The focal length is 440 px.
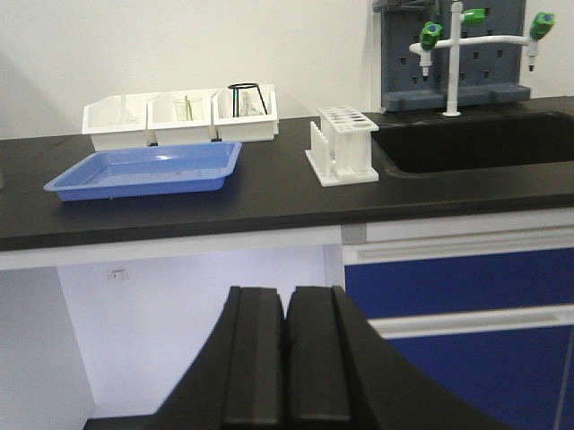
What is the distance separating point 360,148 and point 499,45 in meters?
0.768

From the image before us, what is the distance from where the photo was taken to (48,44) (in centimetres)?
127.4

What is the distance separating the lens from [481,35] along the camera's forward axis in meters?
1.256

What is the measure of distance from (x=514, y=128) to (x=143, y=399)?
48.84 inches

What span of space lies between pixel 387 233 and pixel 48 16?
114.3 cm

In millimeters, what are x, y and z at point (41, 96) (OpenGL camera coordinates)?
(-728, 314, -1324)

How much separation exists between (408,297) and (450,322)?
89mm

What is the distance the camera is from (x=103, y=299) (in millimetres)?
1135

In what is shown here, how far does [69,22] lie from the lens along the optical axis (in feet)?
4.115

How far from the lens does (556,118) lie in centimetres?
114.4

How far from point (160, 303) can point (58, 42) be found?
0.797 m

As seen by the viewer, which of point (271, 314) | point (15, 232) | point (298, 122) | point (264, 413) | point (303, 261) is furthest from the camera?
point (298, 122)

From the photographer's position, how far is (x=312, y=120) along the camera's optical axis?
1296mm

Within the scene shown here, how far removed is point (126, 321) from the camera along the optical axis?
3.803 feet

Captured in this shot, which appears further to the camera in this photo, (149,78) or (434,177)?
(149,78)

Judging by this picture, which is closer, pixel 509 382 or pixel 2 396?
pixel 509 382

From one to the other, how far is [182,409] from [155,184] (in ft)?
2.359

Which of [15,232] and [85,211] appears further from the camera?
[85,211]

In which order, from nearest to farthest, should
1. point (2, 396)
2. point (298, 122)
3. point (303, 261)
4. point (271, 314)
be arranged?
1. point (271, 314)
2. point (2, 396)
3. point (303, 261)
4. point (298, 122)

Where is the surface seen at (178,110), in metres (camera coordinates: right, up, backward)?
(-0.281, 0.234, -1.139)

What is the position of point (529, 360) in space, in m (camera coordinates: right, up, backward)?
(0.420, -0.277, -0.782)

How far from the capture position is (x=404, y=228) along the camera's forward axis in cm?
68.8

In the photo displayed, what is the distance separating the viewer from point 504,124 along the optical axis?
1.161 metres
